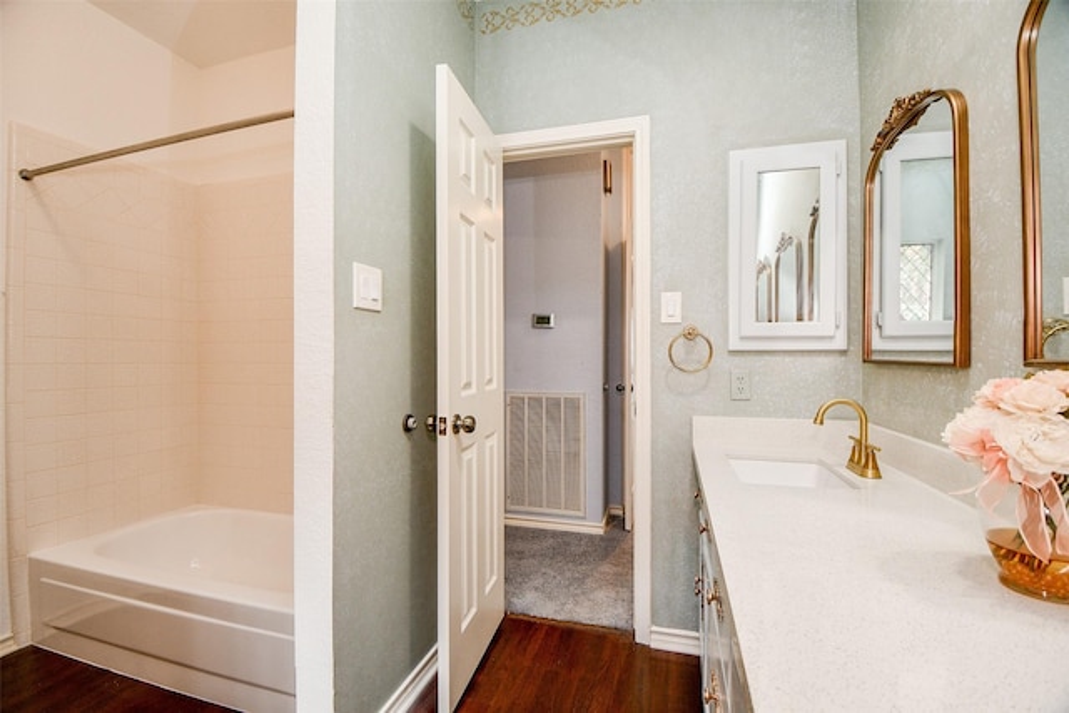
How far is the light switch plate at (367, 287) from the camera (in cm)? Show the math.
Opposite edges: (366, 264), (366, 310)
True span ≈ 12.8 cm
Span in the image = 310 − 264 = 46 px
Focal length ≈ 450 px
Depth = focal length × true span ÷ span in the image = 450 × 12.8 ÷ 46 = 125.2 cm
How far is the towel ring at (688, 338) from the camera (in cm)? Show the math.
Opposite edges: (690, 324), (690, 374)
True span ≈ 19.1 cm
Span in the image = 374 − 324 = 50 px
Depth = focal length × true span ÷ span in the image = 450 × 19.1 ÷ 50 = 171.9 cm
